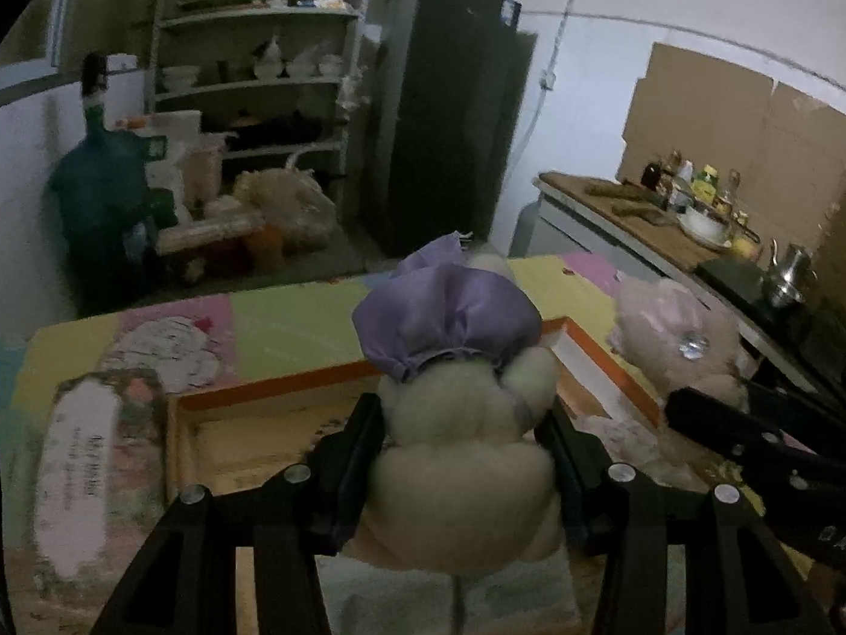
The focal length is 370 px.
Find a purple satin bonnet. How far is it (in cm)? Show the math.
Pixel: (447, 325)
Endpoints: (381, 370), (505, 276)
Span in pixels = √((505 - 381)² + (370 - 276)²) = 156 px
Real span ≈ 4.8 cm
Distance from the camera = focal length · real span / span in pixels = 370 · 4.8 / 156 = 11.4 cm
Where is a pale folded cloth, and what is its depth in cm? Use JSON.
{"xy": [453, 602], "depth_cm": 12.2}
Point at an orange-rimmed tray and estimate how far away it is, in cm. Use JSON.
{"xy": [592, 367], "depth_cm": 28.4}
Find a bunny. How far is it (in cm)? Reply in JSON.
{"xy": [676, 337], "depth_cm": 15.1}
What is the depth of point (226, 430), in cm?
18.5
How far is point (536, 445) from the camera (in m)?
0.09
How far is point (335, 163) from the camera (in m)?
1.75
